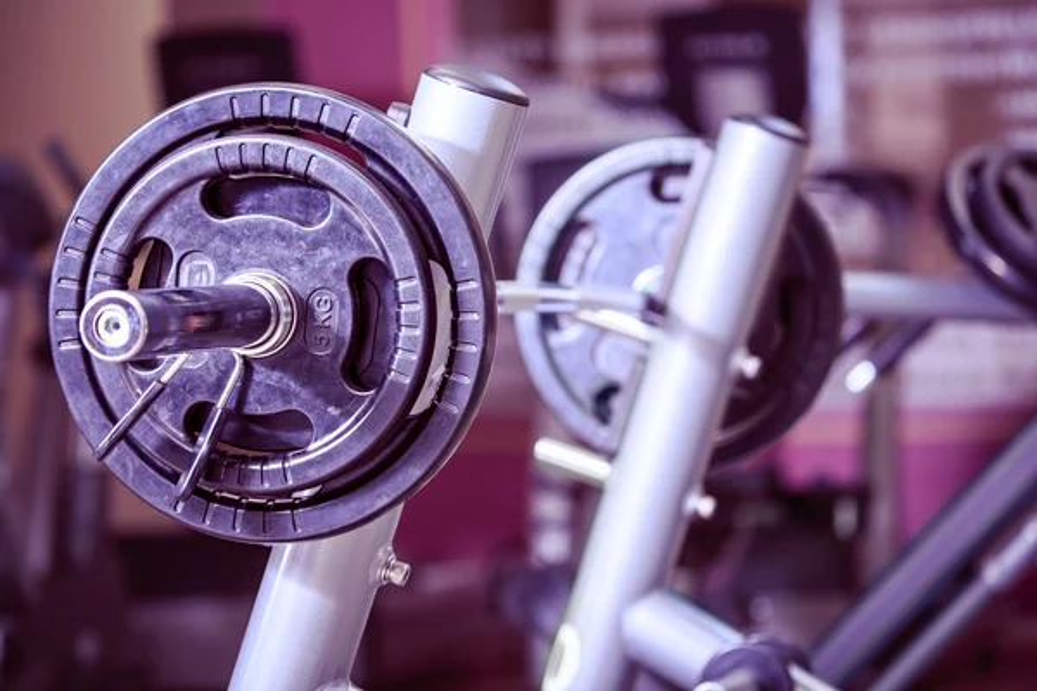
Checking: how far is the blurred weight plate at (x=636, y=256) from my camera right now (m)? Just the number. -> 1.62
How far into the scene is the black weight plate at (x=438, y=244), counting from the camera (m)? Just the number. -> 1.14
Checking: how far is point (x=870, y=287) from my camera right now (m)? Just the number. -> 1.85
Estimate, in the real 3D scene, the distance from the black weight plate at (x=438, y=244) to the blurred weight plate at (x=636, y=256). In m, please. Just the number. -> 0.51
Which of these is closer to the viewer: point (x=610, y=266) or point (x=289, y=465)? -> point (x=289, y=465)
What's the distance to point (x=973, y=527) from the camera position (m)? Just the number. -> 1.90
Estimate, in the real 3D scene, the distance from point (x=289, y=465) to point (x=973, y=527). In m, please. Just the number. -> 0.95
